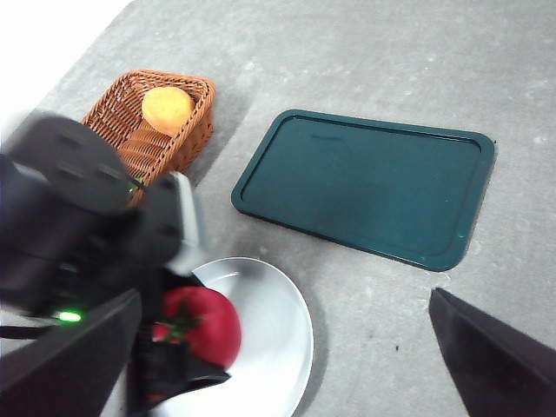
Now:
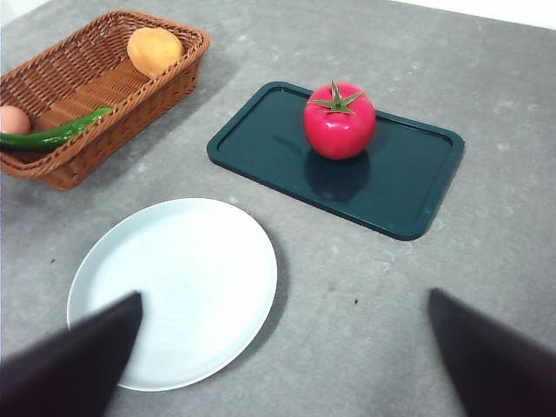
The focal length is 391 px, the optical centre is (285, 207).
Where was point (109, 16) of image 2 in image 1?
[122, 80]
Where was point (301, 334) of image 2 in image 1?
[345, 389]
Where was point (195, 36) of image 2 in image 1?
[201, 85]
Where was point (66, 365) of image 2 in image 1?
on the gripper
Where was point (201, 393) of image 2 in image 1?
out of view
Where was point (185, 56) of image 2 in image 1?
[195, 111]
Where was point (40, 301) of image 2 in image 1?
hidden
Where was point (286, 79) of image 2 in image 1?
[297, 104]
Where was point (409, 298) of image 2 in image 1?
hidden
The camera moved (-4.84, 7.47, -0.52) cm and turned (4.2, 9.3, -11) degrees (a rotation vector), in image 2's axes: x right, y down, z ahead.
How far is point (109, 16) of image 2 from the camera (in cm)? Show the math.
In image 1: (122, 80)
Lens distortion: small
With the camera's turn undone = (122, 80) rotated by (-4.2, -9.3, 11) degrees = (74, 66)
Disparity in y = 66 - 16 = 50 px
Pixels from centre = 66 - 207 = -141 px
Depth = (focal length * move down - pixels from centre * move ahead) / disparity = (391 * 7.47 - (-141) * (-0.52)) / 50 = (2920.77 - 73.32) / 50 = 2847.45 / 50 = 56.9 cm
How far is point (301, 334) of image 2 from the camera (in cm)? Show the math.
In image 1: (345, 389)
Lens distortion: small
With the camera's turn undone = (345, 389) rotated by (-4.2, -9.3, 11) degrees = (243, 426)
Disparity in y = 426 - 334 = 92 px
Pixels from centre = 426 - 207 = 219 px
Depth = (focal length * move down - pixels from centre * move ahead) / disparity = (391 * 7.47 - 219 * (-0.52)) / 92 = (2920.77 - (-113.88)) / 92 = 3034.65 / 92 = 33.0 cm
